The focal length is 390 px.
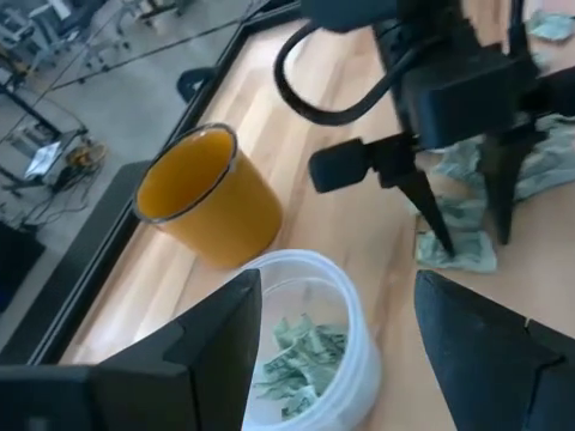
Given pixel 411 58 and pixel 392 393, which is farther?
pixel 392 393

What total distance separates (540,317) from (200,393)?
0.238m

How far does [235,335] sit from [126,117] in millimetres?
3389

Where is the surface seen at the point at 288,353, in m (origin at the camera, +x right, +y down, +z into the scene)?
(0.001, 0.090, 0.251)

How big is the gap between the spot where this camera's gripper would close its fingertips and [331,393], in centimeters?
9.3

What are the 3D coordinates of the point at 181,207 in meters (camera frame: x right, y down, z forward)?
(-0.105, -0.008, 0.390)

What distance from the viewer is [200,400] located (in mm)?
62

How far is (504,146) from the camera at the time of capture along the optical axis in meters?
0.230

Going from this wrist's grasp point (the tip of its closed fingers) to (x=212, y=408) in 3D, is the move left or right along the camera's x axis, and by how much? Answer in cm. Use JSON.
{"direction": "left", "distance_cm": 2.8}

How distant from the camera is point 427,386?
23.7 cm

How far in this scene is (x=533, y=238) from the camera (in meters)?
0.256

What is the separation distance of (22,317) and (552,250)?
256.9 centimetres

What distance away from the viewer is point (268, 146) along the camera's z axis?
469mm

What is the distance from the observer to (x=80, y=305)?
44.9 centimetres

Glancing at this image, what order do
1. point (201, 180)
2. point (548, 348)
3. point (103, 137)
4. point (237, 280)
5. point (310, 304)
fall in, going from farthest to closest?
point (103, 137)
point (201, 180)
point (310, 304)
point (237, 280)
point (548, 348)

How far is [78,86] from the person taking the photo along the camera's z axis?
3946 millimetres

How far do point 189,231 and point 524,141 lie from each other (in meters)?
0.252

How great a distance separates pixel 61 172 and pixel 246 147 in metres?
2.926

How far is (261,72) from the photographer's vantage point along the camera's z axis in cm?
58.8

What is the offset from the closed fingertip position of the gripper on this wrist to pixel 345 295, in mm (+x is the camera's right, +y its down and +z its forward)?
(16, 22, 97)

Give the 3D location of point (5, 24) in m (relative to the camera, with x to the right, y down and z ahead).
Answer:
(-2.570, -1.743, 3.636)

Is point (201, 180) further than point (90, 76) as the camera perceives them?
No

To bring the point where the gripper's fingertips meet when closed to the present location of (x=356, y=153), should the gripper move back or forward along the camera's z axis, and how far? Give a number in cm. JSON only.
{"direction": "forward", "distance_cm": 13.3}

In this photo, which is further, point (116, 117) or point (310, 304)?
point (116, 117)

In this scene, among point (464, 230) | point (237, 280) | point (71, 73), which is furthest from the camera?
point (71, 73)

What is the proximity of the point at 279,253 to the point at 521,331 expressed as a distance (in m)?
0.184

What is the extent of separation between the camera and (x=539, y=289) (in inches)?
9.31
